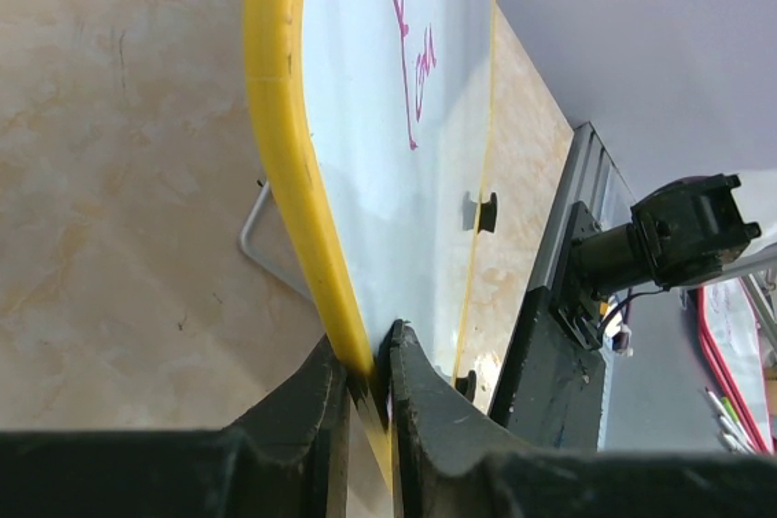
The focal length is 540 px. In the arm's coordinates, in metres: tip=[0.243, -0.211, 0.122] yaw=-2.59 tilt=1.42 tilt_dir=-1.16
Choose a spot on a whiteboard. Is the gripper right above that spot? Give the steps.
Whiteboard: pixel (396, 36)
Spot straight below the gripper: (189, 411)
Offset right in the image ≈ -0.035 m (measured in the arm's xy plane; from this camera angle, the point appears right of the landing spot)
Offset up in the image ≈ 0.051 m
Image right, in the arm's axes = (cos(yaw), sin(yaw)) = (cos(-2.59), sin(-2.59)) = (-0.852, -0.524)
Image up, in the arm's axes = (-sin(yaw), cos(yaw)) = (0.524, -0.852)
Move = offset right × image right + offset up × image up = -0.035 × (-0.852, -0.524) + 0.051 × (0.524, -0.852) = (0.057, -0.025) m
Target = tip + move = (0.243, -0.211) + (0.057, -0.025) = (0.300, -0.236) m
Distance to move = √(0.057² + (-0.025)²) = 0.062 m
Lined up (within 0.02 m)? 0.062 ≥ 0.02, so no
